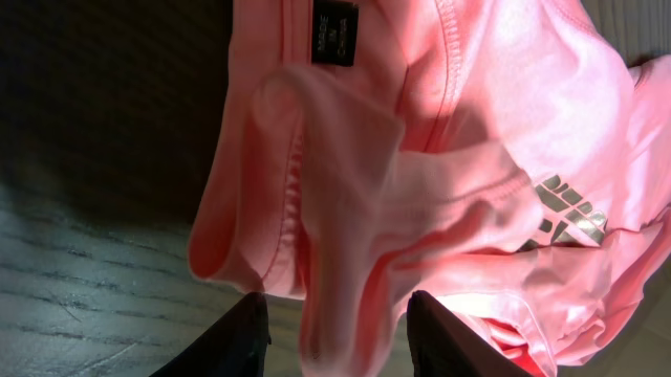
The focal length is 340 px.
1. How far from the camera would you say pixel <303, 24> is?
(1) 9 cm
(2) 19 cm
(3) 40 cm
1
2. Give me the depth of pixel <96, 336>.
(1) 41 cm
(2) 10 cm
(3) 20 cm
2
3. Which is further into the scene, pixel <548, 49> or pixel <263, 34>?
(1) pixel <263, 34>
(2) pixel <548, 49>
2
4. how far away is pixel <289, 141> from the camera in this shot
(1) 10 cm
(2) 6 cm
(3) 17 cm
1
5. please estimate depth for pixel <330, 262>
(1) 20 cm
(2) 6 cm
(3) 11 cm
3
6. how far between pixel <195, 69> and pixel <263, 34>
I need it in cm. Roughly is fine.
2 cm.
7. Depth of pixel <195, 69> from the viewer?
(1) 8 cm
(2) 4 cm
1
